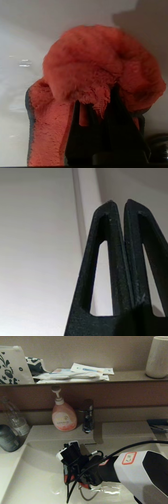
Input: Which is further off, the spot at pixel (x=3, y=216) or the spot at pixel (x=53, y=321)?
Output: spot at pixel (x=3, y=216)
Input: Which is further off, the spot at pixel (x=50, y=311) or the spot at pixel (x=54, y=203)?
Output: spot at pixel (x=54, y=203)
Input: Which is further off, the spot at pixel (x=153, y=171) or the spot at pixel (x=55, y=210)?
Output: spot at pixel (x=153, y=171)
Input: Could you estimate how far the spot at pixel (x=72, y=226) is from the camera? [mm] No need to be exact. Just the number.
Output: 346
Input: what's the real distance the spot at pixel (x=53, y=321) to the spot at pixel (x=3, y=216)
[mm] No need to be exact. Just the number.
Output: 132
